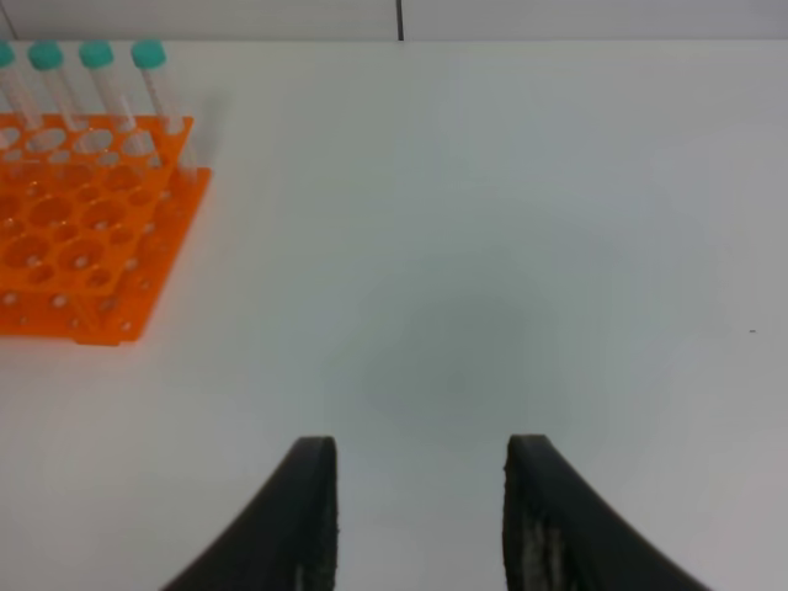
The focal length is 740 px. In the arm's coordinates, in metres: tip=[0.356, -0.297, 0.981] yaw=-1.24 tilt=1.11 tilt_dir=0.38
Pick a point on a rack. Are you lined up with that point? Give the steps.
Rack: pixel (74, 222)
Going straight down, the gripper lands: below the picture
Error right in the picture ≈ -0.214 m
Error up in the picture ≈ 0.282 m
Picture right, in the arm's axes = (cos(yaw), sin(yaw)) = (cos(-1.24), sin(-1.24)) = (0.325, -0.946)
Picture up, in the arm's axes = (-sin(yaw), cos(yaw)) = (0.946, 0.325)
Move = error right · picture right + error up · picture up = -0.214 · (0.325, -0.946) + 0.282 · (0.946, 0.325) = (0.197, 0.294) m
New position = tip + move = (0.356, -0.297) + (0.197, 0.294) = (0.553, -0.003) m
Length of the move = √(0.197² + 0.294²) = 0.354 m
Lined up (within 0.02 m)? 0.354 ≥ 0.02, so no
